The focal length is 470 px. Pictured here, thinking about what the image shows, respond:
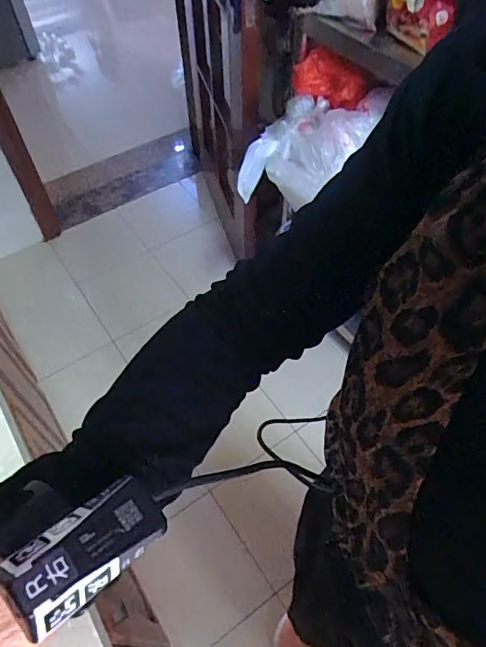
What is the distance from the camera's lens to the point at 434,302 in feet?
0.703

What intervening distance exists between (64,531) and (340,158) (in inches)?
37.05

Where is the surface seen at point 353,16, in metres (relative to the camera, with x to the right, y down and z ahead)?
(0.215, -0.597, 0.922)

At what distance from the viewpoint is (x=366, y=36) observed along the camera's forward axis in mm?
946

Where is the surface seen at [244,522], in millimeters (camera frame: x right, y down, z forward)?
(4, 503, 1198)

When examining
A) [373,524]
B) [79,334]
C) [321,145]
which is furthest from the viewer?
[79,334]

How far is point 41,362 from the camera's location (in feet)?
6.847

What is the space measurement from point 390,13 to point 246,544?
1.179 m

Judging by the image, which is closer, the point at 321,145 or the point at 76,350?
the point at 321,145

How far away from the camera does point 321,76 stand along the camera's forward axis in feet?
3.314

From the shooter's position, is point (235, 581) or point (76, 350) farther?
point (76, 350)

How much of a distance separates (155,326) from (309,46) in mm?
1145

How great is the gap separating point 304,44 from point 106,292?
4.027ft

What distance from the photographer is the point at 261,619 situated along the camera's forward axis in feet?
3.797

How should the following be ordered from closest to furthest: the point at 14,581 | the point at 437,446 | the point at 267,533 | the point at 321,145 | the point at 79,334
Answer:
the point at 14,581, the point at 437,446, the point at 321,145, the point at 267,533, the point at 79,334

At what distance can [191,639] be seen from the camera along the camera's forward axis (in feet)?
3.628

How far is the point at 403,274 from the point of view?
0.229m

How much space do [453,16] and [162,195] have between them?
4.665 feet

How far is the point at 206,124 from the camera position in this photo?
2.163 metres

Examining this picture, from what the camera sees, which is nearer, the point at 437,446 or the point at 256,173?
the point at 437,446

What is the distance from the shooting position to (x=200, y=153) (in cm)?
231.8

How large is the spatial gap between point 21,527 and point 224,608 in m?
1.095

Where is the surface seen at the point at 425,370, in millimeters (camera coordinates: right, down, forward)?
(84, 22, 219)
